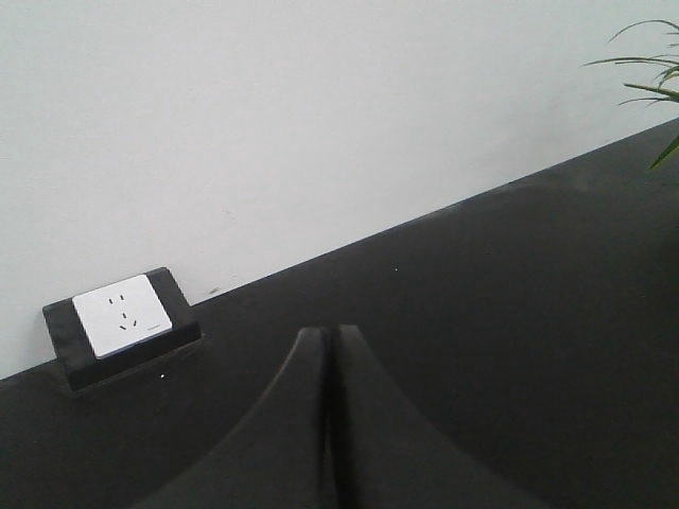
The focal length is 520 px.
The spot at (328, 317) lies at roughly 0.65 m from the camera.
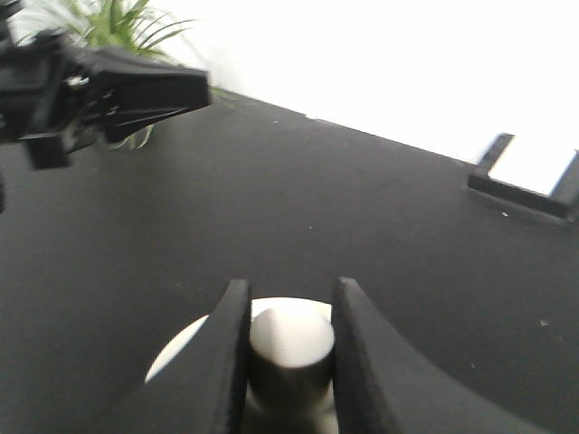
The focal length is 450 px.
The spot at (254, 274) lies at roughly 0.54 m from the camera.
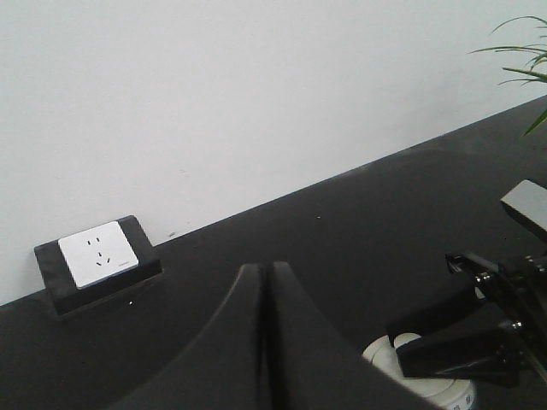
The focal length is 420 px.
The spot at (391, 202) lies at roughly 0.78 m from the camera.
